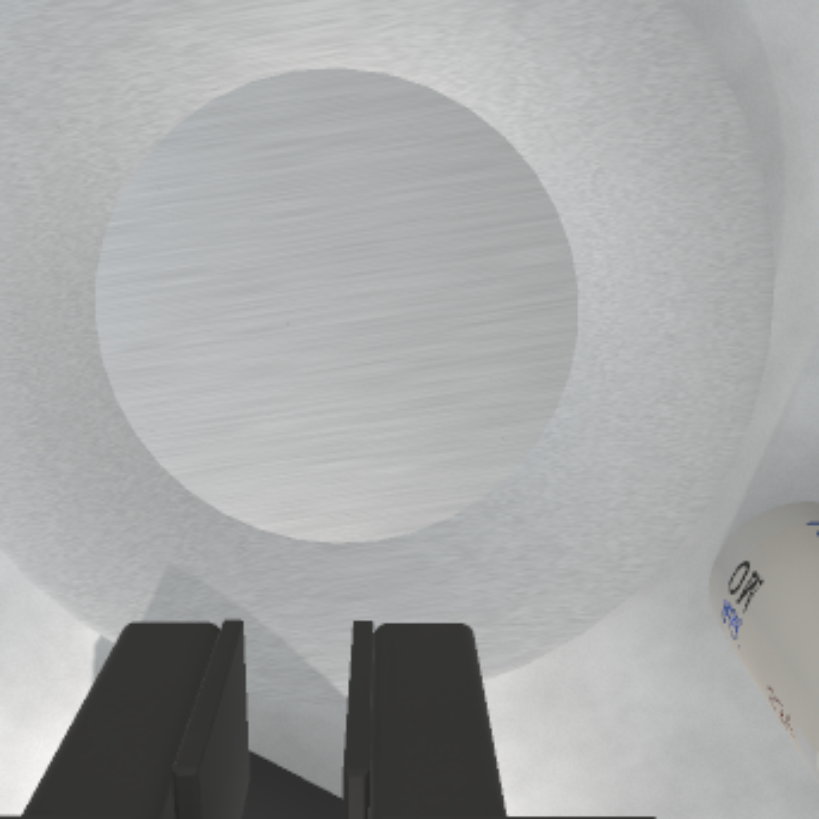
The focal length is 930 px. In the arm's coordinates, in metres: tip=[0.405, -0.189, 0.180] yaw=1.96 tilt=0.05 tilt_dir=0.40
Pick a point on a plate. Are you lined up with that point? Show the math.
Plate: pixel (335, 306)
Where the gripper would land: (353, 328)
Error right in the image ≈ -0.006 m
Error up in the image ≈ 0.008 m
Image right, in the arm's axes = (cos(yaw), sin(yaw)) = (cos(1.96), sin(1.96)) = (-0.379, 0.925)
Image up, in the arm's axes = (-sin(yaw), cos(yaw)) = (-0.925, -0.379)
Move = error right × image right + error up × image up = -0.006 × (-0.379, 0.925) + 0.008 × (-0.925, -0.379) = (-0.005, -0.009) m
New position = tip + move = (0.405, -0.189) + (-0.005, -0.009) = (0.400, -0.198) m
Distance to move = √((-0.005)² + (-0.009)²) = 0.010 m
Lined up (within 0.02 m)? 0.010 < 0.02, so yes
